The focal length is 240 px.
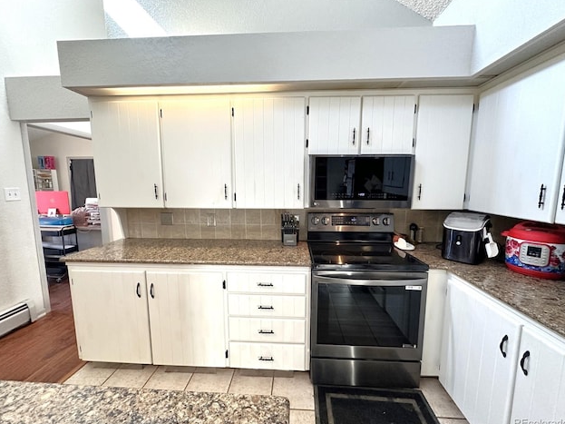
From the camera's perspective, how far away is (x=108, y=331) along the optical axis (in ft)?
6.17

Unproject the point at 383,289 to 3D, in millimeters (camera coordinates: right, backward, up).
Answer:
(693, -1685, -532)

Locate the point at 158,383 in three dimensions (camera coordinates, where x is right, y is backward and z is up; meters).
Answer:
(-0.93, -1.83, -1.28)

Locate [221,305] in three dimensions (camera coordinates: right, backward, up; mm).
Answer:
(-447, -1796, -688)

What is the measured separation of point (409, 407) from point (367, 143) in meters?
1.85

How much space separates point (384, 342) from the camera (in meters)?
1.73

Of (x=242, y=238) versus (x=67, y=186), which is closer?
(x=242, y=238)

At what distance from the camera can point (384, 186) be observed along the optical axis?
190 cm

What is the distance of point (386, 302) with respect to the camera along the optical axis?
1.70 metres

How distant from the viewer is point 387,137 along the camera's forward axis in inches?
75.4

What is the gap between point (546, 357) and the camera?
101cm

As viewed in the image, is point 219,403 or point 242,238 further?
point 242,238

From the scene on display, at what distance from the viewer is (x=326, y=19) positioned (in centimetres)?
211

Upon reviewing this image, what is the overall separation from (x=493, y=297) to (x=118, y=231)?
3.26 metres

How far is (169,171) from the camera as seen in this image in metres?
2.04

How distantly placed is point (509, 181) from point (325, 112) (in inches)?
50.5

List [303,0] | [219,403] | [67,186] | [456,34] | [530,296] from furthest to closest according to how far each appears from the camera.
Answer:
[67,186] > [303,0] > [456,34] > [530,296] > [219,403]

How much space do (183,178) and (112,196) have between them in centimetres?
64

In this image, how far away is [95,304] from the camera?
6.12 feet

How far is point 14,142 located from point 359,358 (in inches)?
147

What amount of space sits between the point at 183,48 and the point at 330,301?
204 cm

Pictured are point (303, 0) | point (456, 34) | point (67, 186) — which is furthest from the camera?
point (67, 186)

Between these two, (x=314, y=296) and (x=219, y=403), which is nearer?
(x=219, y=403)
